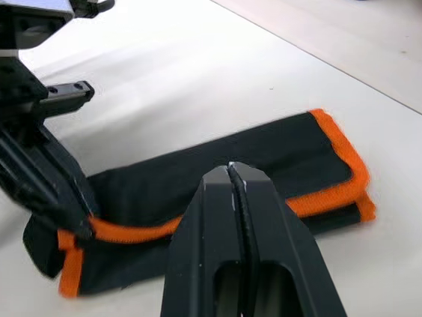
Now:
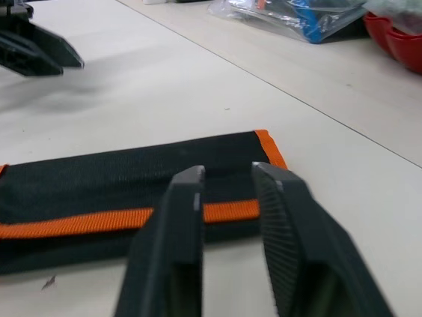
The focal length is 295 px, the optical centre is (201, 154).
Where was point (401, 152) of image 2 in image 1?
out of view
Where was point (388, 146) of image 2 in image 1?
out of view
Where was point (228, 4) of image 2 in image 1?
out of view
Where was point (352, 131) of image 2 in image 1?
[410, 110]
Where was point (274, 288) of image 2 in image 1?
on the gripper
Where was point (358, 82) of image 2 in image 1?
[413, 48]
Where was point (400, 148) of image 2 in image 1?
out of view
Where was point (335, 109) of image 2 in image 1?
[389, 84]
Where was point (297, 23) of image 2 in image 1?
out of view
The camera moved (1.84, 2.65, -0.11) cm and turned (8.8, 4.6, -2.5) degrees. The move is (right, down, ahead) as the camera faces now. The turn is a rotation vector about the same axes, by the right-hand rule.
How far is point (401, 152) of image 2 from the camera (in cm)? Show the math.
Match in image 1: out of view, so can't triangulate
Depth by eye: about 21.3 cm
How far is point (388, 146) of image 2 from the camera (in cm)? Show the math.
Match in image 1: out of view, so can't triangulate
Depth by eye: about 21.9 cm
